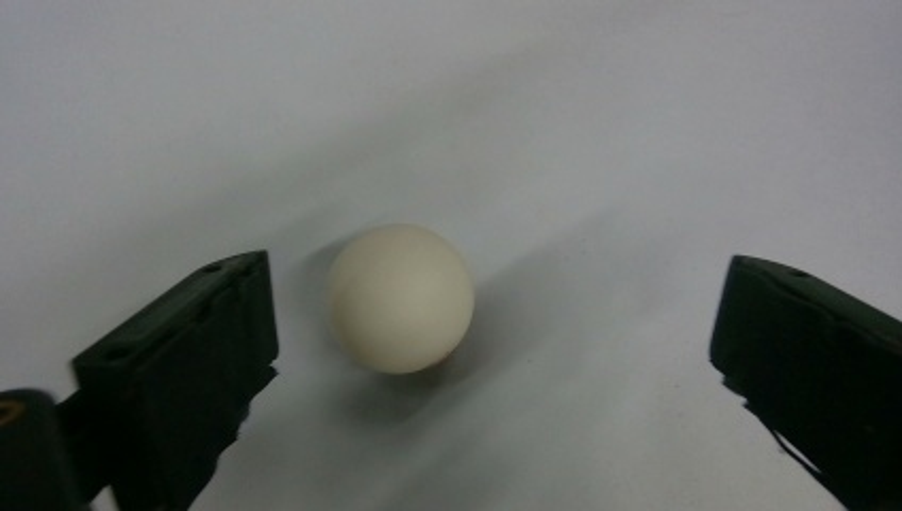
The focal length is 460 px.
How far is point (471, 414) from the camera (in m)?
0.140
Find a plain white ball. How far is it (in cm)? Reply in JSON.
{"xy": [403, 294], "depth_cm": 11.0}
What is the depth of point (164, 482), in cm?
6.3
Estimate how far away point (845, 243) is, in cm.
17.3
